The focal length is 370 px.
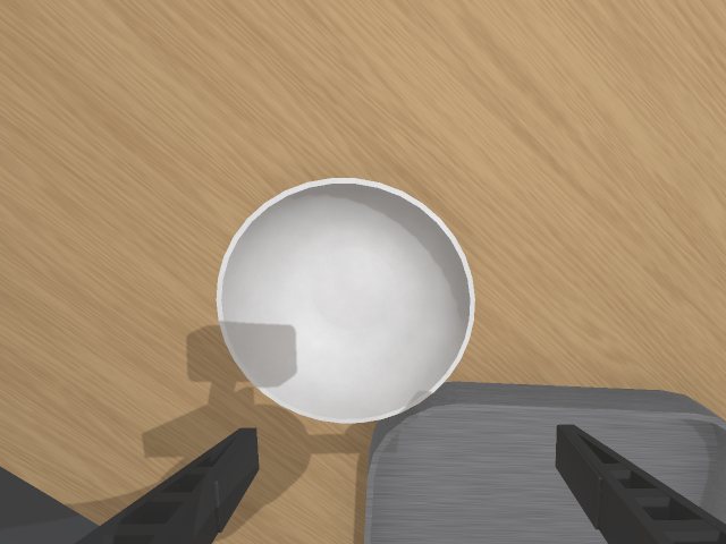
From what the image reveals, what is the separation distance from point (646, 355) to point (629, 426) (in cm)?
6.1

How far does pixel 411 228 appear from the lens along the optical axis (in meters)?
0.23

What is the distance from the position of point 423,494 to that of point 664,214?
28.6 cm

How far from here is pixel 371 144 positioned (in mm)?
245

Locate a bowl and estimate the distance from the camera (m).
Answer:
[345,300], 0.266 m

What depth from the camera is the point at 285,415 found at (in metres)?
0.29

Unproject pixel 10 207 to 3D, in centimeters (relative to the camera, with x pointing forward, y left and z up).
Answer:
(27.3, 23.4, 4.3)

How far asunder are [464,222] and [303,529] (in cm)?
29.1

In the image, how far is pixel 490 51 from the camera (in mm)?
226

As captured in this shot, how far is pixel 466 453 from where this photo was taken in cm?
28.9

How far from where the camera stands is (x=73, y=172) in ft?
0.87

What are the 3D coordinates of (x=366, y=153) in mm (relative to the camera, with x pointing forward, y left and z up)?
(246, -5, 79)

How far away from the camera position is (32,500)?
0.56 m

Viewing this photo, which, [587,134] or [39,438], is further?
[39,438]

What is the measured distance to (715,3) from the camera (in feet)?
0.68

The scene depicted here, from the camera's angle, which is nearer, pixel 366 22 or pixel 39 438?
pixel 366 22

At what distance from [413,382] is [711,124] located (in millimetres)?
267
